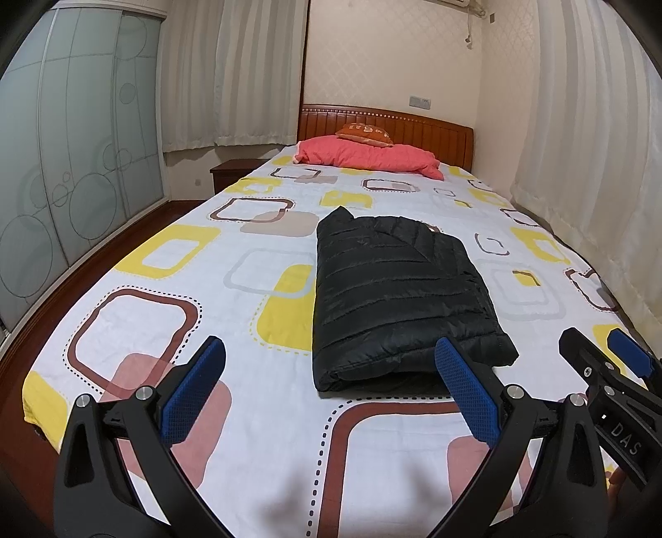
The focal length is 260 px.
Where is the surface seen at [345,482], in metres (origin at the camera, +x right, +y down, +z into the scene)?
(0.014, 0.217, 0.191)

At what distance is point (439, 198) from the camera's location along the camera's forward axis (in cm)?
99.3

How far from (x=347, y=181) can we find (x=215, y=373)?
1104 mm

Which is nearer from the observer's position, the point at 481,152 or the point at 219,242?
the point at 219,242

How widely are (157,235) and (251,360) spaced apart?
1.650ft

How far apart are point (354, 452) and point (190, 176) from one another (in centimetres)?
247.5

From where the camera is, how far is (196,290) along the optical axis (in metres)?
0.41

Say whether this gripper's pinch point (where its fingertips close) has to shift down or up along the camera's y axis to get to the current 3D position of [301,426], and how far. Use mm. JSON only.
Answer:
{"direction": "down", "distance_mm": 143}

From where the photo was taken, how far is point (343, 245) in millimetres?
423

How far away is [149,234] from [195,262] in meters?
1.79

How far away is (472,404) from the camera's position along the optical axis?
71 millimetres

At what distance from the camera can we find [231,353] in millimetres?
321

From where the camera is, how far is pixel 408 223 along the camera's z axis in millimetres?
460

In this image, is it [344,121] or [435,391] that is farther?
[344,121]

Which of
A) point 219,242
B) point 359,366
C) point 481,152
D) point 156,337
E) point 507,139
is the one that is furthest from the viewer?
point 481,152

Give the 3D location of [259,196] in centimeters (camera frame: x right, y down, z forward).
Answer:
(-25.9, -25.6, 86.9)

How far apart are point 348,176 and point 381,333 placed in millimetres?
1056

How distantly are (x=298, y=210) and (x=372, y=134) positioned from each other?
991 mm

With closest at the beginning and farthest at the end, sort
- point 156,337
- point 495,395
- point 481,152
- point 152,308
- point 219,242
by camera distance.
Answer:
point 495,395 < point 156,337 < point 152,308 < point 219,242 < point 481,152

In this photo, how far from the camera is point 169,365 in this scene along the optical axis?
0.932ft

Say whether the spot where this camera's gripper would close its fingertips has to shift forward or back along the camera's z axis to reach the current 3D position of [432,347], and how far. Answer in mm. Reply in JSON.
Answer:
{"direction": "forward", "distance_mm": 119}

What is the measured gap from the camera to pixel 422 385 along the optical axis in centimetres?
28.6

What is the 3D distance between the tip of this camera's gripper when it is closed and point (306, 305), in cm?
29.1

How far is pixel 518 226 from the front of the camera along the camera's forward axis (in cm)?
84.2

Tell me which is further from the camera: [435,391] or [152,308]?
[152,308]

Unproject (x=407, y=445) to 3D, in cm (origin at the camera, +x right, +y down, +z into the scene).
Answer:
(8.6, 19.9, 22.8)

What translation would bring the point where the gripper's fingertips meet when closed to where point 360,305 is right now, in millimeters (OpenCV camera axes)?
(35, 10, 177)
